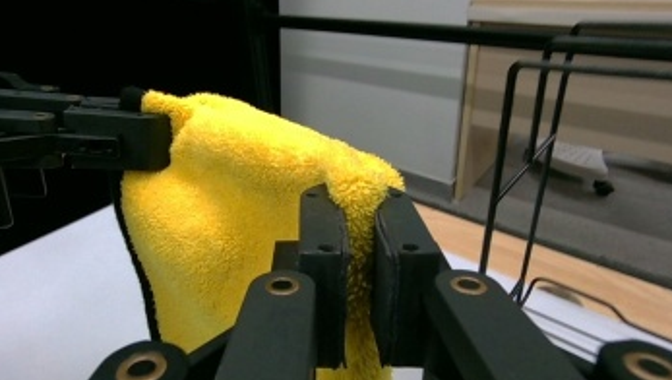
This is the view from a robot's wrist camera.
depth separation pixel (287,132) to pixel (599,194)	60.7 inches
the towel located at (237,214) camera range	5.7 inches
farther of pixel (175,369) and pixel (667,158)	Pixel (667,158)
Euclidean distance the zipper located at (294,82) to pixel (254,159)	No zipper in view
